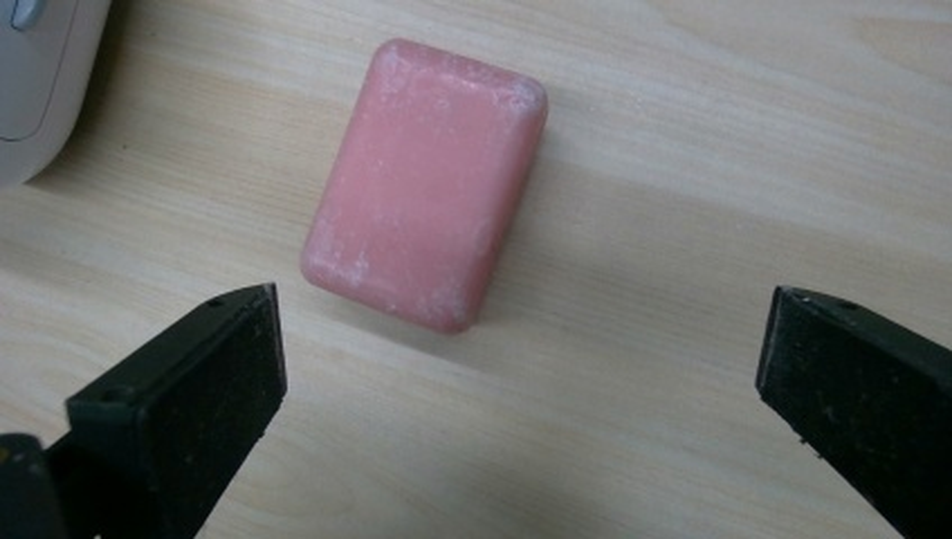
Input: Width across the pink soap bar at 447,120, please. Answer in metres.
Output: 0.051 metres
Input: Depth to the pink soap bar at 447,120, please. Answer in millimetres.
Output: 134 millimetres
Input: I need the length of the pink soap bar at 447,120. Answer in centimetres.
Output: 7.4 centimetres
